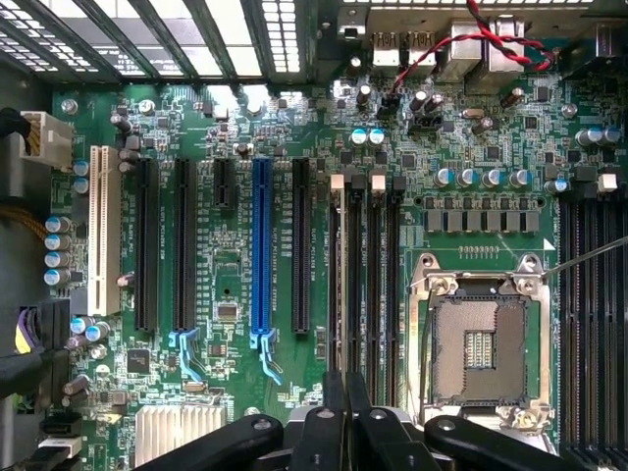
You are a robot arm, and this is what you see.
pixel x=483, y=349 z-depth: 21 cm
depth reading for the bare CPU socket at x=480, y=343: 21 cm
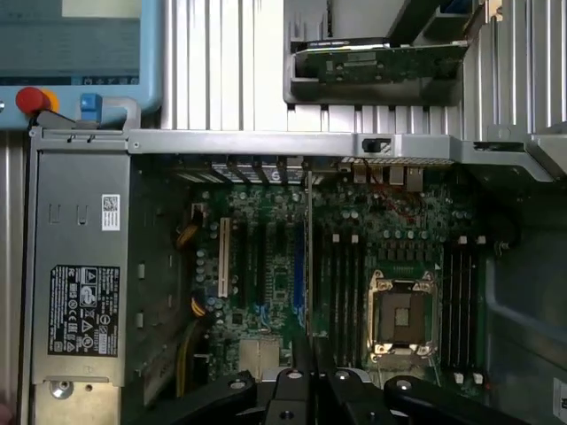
the motherboard at x=267, y=266 z-depth: 39 cm
depth reading for pixel x=444, y=226: 39 cm
